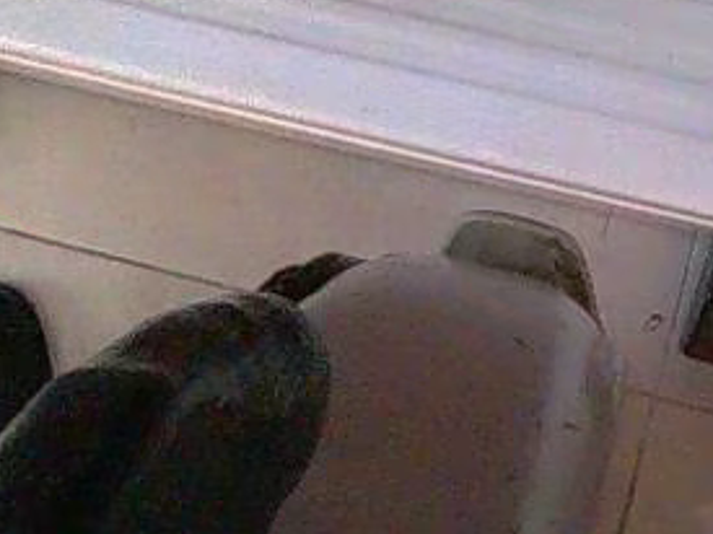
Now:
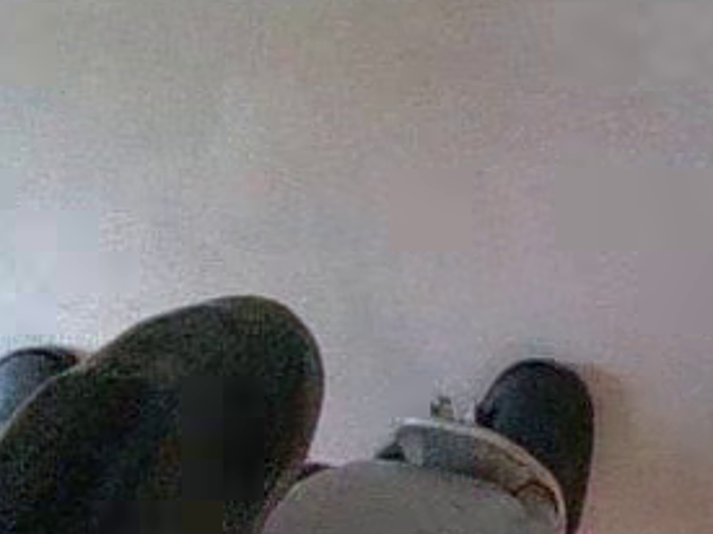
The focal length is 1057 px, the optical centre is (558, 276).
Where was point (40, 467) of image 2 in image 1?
on the gripper
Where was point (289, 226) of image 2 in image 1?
out of view
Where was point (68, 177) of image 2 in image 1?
out of view
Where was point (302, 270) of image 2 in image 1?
out of view
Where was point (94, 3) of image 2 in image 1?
out of view
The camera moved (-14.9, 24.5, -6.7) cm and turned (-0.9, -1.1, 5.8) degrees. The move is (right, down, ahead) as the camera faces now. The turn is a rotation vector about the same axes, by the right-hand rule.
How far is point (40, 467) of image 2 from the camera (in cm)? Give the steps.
In image 1: it moves with the camera, so can't triangulate
Depth ≈ 6.7 cm
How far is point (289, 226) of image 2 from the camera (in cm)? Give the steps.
In image 1: out of view, so can't triangulate
Depth ≈ 62.9 cm
